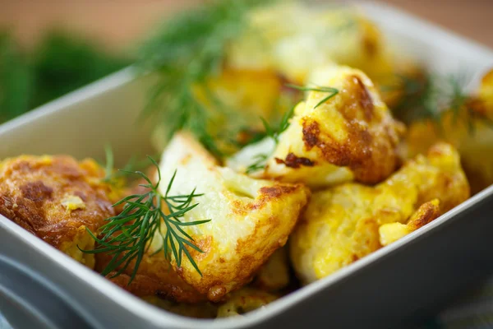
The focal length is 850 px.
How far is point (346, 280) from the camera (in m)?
0.233
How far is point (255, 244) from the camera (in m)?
0.248
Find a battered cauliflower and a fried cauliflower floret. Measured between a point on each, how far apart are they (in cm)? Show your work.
Battered cauliflower: pixel (371, 210), depth ≈ 26.8 cm
Fried cauliflower floret: pixel (334, 135), depth ≈ 26.1 cm
Offset in the image plane ≈ 2.7 cm
Depth offset = 26.8 - 26.1 = 0.7 cm
Total distance = √(offset in the image plane² + depth offset²) = √(2.7² + 0.7²) = 2.8 cm
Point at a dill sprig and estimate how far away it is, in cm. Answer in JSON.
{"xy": [146, 226], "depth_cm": 25.8}
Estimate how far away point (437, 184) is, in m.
0.278
